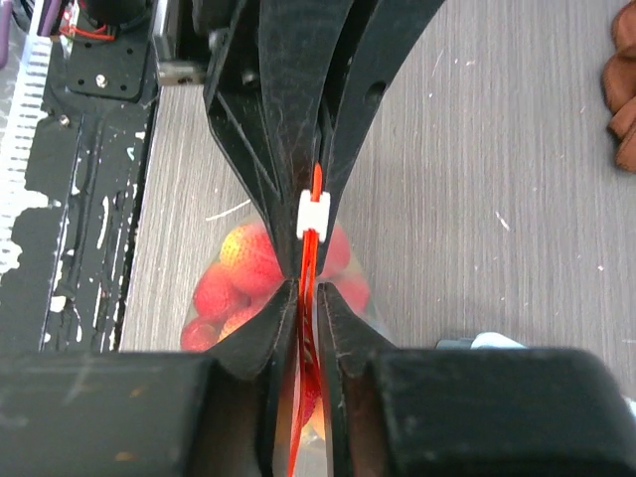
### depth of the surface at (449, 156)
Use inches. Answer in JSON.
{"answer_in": 16.7}

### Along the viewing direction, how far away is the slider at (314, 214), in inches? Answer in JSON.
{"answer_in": 5.3}

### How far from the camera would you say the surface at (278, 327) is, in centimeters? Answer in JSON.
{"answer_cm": 9.7}

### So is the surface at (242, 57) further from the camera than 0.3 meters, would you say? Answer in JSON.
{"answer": false}

